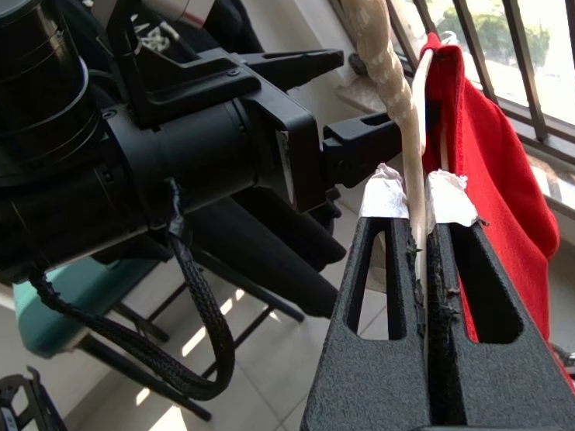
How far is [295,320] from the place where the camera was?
1664 millimetres

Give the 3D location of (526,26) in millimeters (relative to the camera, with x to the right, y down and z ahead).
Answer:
(446, -355, 868)

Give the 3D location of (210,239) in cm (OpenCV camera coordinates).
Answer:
(-9.8, 3.1, 69.2)

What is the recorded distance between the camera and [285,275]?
2.529 feet

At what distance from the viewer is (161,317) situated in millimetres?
2060

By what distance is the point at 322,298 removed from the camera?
2.815 feet

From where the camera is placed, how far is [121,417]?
1916 mm

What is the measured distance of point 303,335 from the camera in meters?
1.611

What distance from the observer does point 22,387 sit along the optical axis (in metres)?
0.630

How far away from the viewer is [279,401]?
1.540 metres

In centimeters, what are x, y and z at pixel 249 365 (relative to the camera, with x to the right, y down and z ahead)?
(-11.5, 48.7, 167.9)

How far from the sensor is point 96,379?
6.642 feet
